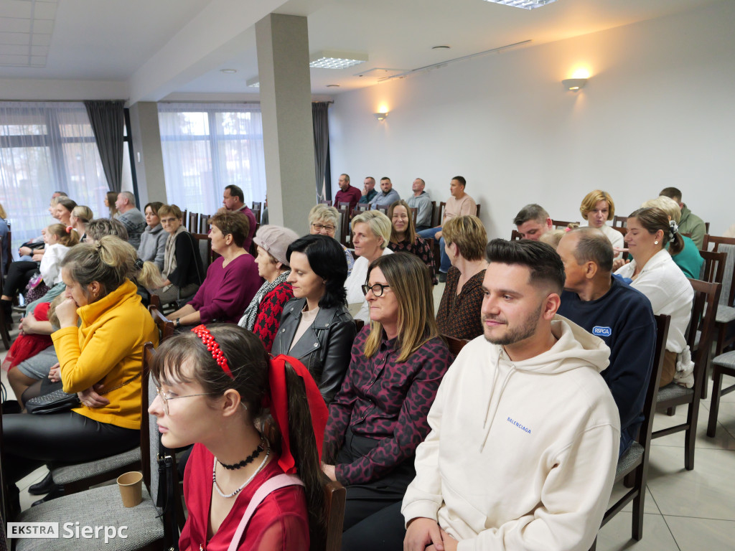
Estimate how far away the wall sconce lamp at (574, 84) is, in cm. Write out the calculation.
Opposite edges: (561, 82), (586, 82)
Real span ≈ 30.3 cm
Span in pixels = 586 - 561 = 25 px
Focal length ≈ 480 px
Depth = focal length * real span / span in pixels = 480 * 30.3 / 25 = 581.8 cm
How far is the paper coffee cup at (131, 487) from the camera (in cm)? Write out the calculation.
Opposite edges: (130, 471), (130, 507)
Real span ≈ 10.6 cm
Span in pixels = 507 - 471 = 36 px
Depth = focal length * real span / span in pixels = 480 * 10.6 / 36 = 141.3 cm
